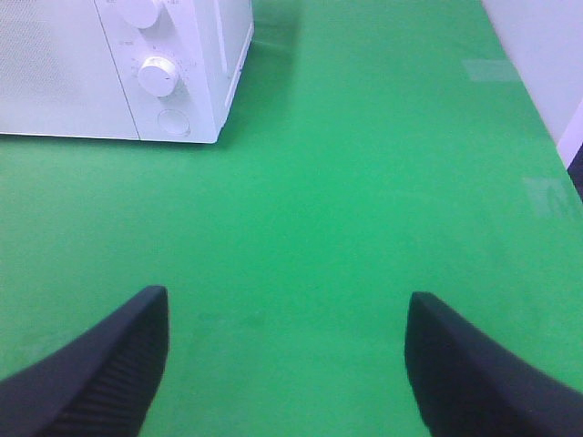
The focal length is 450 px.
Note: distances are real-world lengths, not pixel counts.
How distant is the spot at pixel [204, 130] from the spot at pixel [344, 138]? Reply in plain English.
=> The segment joining the spot at pixel [344, 138] and the spot at pixel [204, 130] has a length of 16.7 cm.
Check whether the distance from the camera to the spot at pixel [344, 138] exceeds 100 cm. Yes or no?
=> No
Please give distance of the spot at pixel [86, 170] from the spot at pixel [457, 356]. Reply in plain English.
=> The spot at pixel [457, 356] lies at a distance from the spot at pixel [86, 170] of about 50.6 cm.
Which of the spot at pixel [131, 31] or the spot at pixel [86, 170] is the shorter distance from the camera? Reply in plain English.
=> Between the spot at pixel [131, 31] and the spot at pixel [86, 170], the one closer to the camera is the spot at pixel [131, 31].
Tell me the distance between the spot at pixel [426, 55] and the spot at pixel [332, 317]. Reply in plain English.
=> Measured point to point, the spot at pixel [426, 55] and the spot at pixel [332, 317] are 46.0 cm apart.
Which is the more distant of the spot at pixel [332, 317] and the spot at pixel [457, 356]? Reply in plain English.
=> Ranking the spot at pixel [332, 317] and the spot at pixel [457, 356] by depth, the farther comes out as the spot at pixel [332, 317].
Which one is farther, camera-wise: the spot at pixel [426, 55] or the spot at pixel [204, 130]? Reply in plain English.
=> Comparing how far the spot at pixel [426, 55] and the spot at pixel [204, 130] are from the camera, the farther is the spot at pixel [426, 55].
